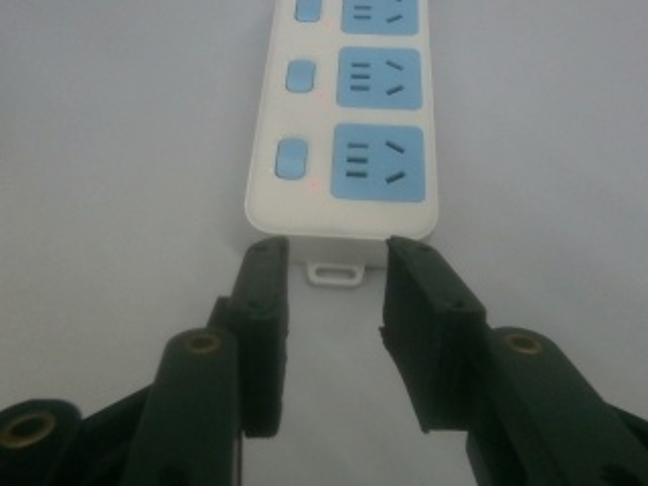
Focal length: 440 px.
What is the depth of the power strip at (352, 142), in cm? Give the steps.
Actual size ≈ 6.9 cm
Endpoints: (256, 142), (434, 142)
Size in the image = 434 - 256 = 178 px
Distance = focal length · actual size / size in the image = 440 · 6.9 / 178 = 17.1 cm
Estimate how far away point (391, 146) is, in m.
0.169
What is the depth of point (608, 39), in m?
0.228
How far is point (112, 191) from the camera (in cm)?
19.7
